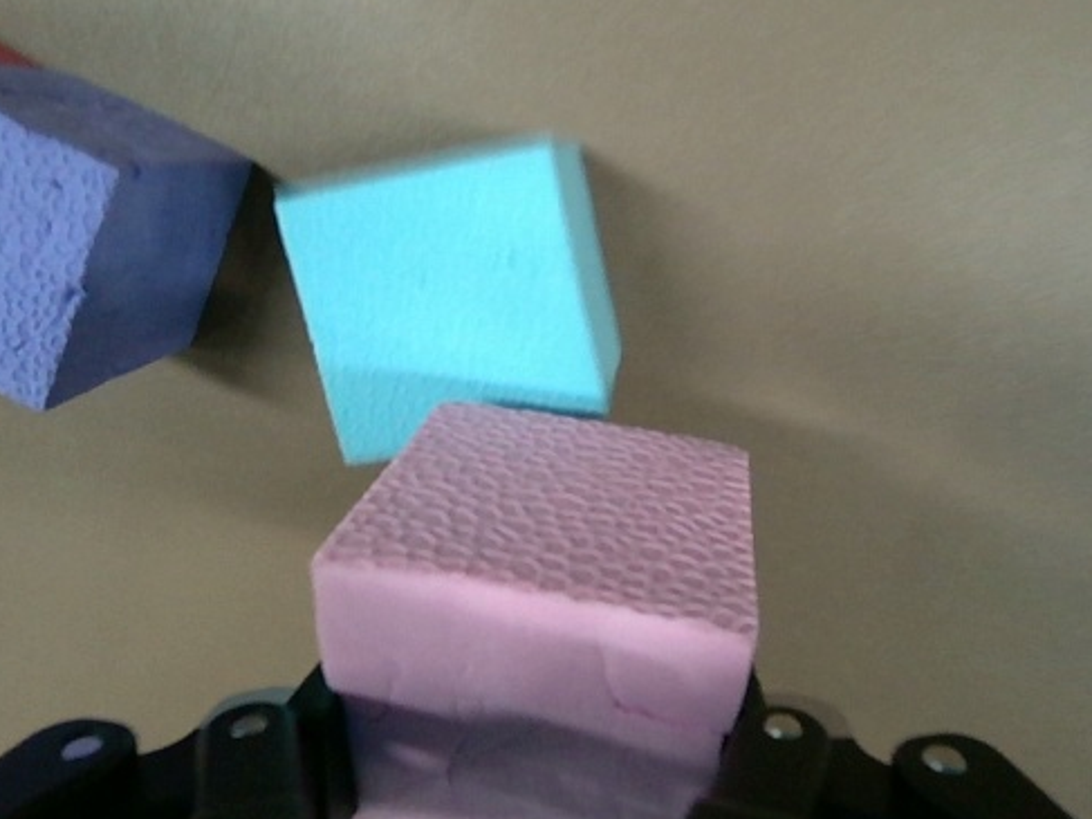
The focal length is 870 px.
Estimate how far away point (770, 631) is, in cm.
26.0
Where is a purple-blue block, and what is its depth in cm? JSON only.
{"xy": [52, 218], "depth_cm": 18.3}
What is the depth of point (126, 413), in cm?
25.8
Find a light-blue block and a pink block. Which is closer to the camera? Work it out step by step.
Light-blue block: at (447, 270), depth: about 18.0 cm
Pink block: at (537, 566), depth: about 11.6 cm
Depths: 11.6 < 18.0
Answer: pink block
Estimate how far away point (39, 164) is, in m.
0.180
